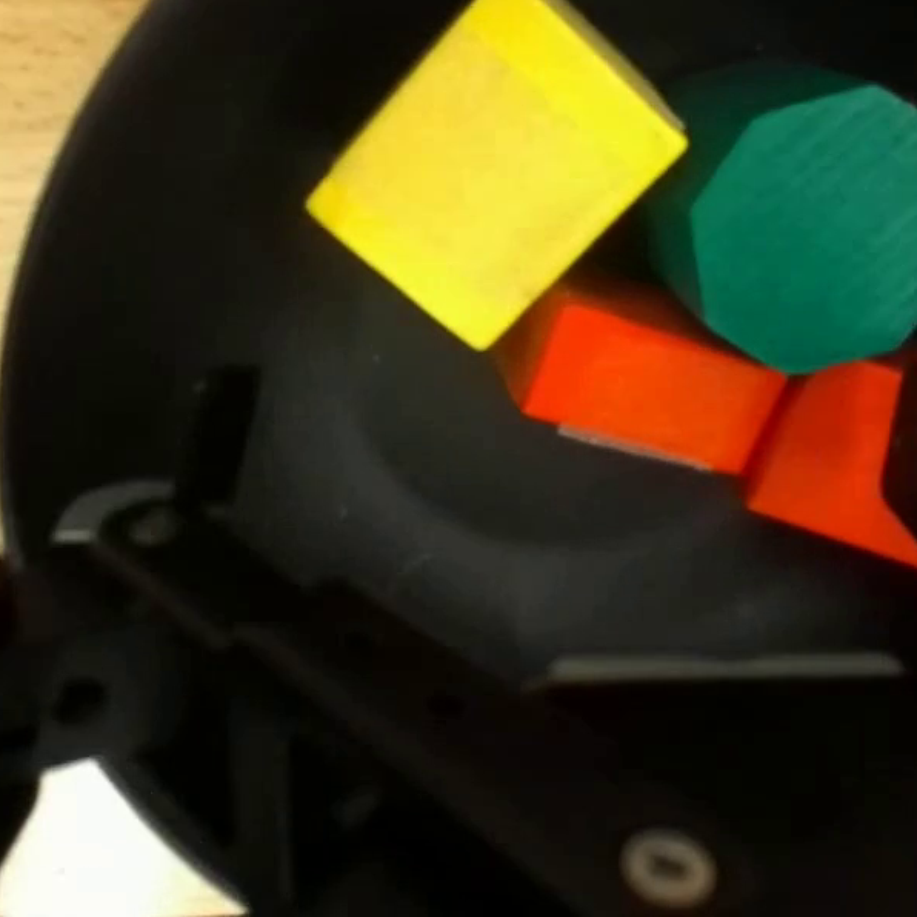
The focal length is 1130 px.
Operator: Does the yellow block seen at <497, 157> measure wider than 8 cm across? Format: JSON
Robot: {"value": false}
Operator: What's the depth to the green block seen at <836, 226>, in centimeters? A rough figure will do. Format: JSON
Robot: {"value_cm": 15}
